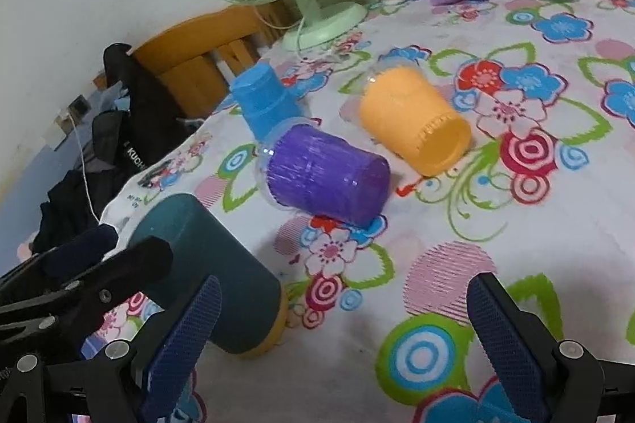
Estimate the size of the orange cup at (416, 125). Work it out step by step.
Real size: about 9.4 cm
Edge pixels: (371, 75), (452, 165)
Size in pixels = sqrt((452 - 371)^2 + (165 - 75)^2) = 121 px
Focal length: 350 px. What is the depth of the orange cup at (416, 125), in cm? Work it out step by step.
Distance = focal length * real size / size in pixels = 350 * 9.4 / 121 = 27.2 cm
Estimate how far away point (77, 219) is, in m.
0.896
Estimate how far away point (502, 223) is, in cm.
21.5
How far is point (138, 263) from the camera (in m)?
0.124
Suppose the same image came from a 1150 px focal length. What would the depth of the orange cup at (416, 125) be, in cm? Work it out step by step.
Distance = focal length * real size / size in pixels = 1150 * 9.4 / 121 = 89.3 cm
